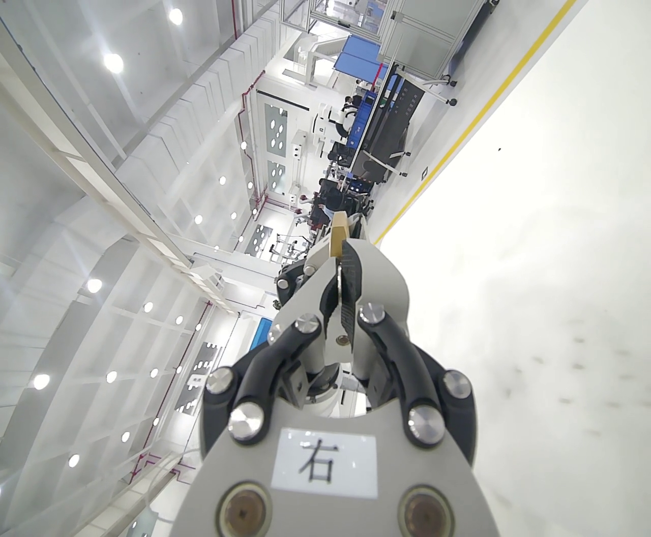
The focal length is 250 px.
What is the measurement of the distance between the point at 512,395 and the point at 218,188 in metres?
7.10

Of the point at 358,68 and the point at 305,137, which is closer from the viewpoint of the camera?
the point at 358,68

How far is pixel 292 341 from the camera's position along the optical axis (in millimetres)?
90

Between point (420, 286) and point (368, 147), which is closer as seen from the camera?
point (420, 286)

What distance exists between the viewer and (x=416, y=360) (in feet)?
0.27

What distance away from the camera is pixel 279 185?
24.293 ft

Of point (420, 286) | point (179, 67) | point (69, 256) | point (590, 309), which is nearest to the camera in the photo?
point (590, 309)

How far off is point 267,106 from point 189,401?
311.30 inches

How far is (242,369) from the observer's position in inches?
3.34

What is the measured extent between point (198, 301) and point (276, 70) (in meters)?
6.36

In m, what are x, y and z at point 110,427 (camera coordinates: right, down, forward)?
(-4.426, 3.526, 4.305)

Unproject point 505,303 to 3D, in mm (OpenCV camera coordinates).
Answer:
(186, 55, 255)

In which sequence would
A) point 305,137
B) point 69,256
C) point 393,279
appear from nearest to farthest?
point 393,279
point 69,256
point 305,137

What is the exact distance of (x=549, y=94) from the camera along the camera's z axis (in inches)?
11.64

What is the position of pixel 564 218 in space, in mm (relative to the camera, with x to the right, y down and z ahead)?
(223, -31, 225)

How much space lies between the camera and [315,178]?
271.36 inches

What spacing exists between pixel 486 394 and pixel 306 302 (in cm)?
24.2

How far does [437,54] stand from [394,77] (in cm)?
47.8

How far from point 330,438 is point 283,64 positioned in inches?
306.83

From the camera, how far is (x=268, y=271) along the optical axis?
5475 mm

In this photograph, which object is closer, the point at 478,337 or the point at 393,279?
the point at 393,279

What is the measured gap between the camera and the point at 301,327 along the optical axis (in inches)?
3.76

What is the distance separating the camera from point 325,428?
65 millimetres
